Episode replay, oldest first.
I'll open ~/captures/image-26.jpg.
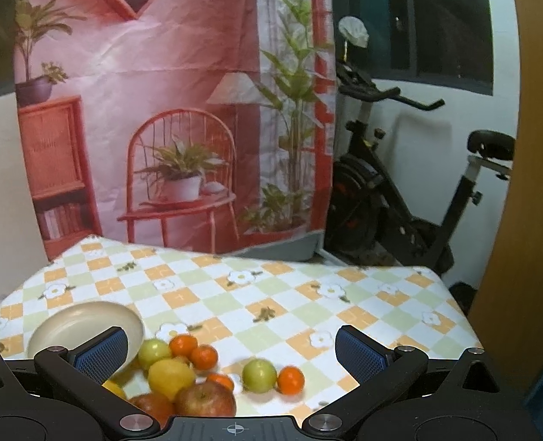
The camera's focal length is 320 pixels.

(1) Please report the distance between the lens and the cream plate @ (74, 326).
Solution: ~44.3 centimeters
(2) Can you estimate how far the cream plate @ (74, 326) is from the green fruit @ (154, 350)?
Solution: ~18.8 centimeters
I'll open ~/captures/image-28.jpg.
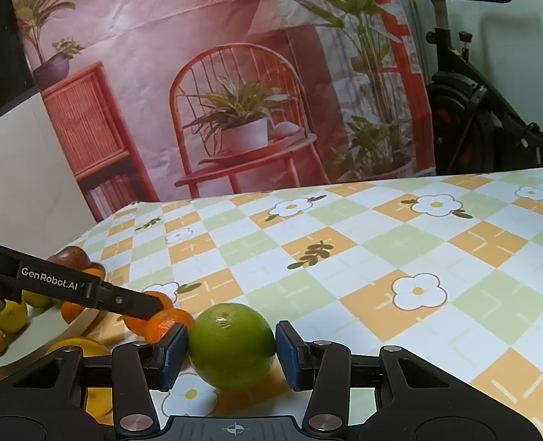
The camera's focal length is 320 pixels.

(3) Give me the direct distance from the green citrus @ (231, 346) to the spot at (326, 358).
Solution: ~5.0 centimeters
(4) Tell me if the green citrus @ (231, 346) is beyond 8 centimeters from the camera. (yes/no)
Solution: yes
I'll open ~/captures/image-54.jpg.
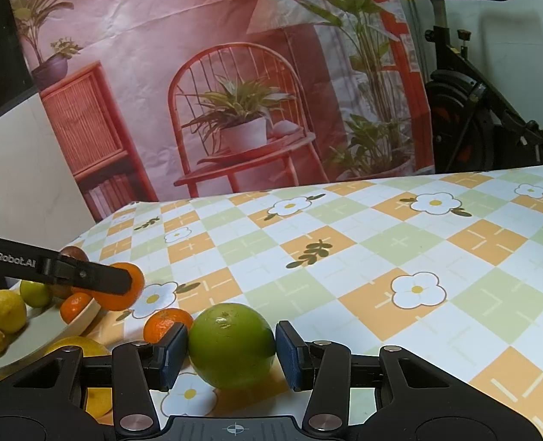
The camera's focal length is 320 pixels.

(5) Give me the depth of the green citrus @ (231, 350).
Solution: ~12.3 centimeters
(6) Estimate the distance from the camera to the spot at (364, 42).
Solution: ~94.7 centimeters
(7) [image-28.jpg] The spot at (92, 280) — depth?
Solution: ~15.8 centimeters
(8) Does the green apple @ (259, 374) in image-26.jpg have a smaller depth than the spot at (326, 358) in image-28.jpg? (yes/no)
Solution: no
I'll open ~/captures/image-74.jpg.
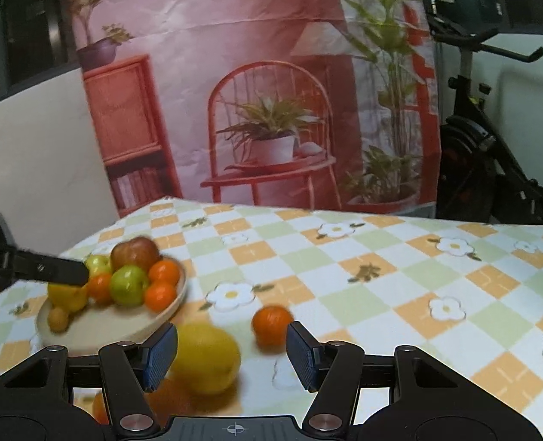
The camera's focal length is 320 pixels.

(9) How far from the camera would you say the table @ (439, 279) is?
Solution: ~32.4 centimeters
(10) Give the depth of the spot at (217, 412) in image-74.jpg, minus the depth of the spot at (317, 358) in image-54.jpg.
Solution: 10.2 centimeters
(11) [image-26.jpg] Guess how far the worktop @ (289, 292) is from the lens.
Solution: ~59.7 centimeters
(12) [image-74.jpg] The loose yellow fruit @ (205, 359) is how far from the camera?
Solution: ~20.4 centimeters
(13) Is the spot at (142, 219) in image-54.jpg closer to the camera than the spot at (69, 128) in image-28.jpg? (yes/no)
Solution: yes
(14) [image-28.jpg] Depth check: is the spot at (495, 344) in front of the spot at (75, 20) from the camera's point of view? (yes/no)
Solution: yes
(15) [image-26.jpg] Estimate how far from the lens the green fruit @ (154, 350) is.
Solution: ~37.9 centimeters
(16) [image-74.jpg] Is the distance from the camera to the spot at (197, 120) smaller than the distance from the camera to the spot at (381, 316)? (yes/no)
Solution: no
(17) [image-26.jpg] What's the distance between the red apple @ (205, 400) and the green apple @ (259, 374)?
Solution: ~8.2 centimeters
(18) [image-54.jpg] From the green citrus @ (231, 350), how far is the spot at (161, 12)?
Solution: ~95.4 centimeters
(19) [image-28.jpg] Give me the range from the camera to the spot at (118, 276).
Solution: ~35.7 centimeters
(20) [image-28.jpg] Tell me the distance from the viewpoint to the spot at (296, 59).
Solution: ~90.8 centimeters
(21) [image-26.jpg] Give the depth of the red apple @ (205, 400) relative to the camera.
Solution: ~29.6 centimeters
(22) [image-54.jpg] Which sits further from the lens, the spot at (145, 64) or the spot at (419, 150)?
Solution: the spot at (419, 150)
